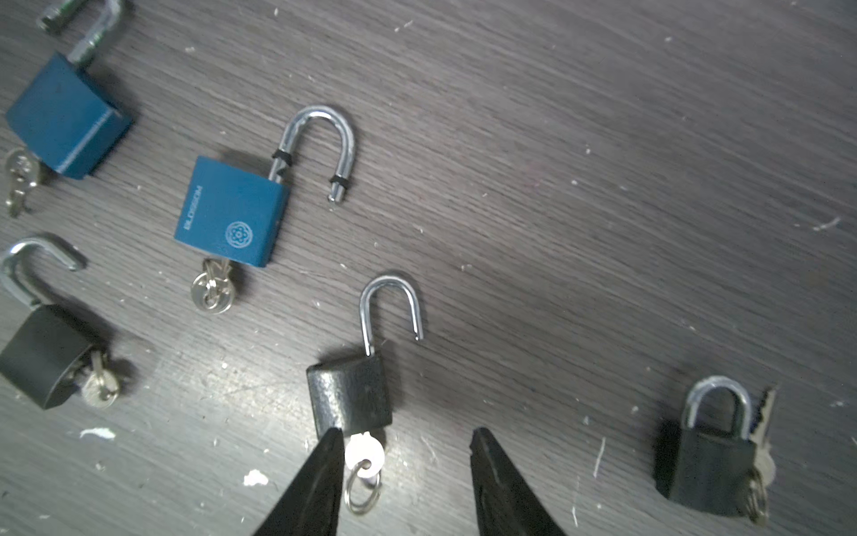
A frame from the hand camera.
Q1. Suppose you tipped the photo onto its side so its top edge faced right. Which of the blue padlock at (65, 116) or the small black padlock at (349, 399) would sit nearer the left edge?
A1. the small black padlock

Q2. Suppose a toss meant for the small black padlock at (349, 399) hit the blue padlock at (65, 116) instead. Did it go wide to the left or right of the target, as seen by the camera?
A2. left

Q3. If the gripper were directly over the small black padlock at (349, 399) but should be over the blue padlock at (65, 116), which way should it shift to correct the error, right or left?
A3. left

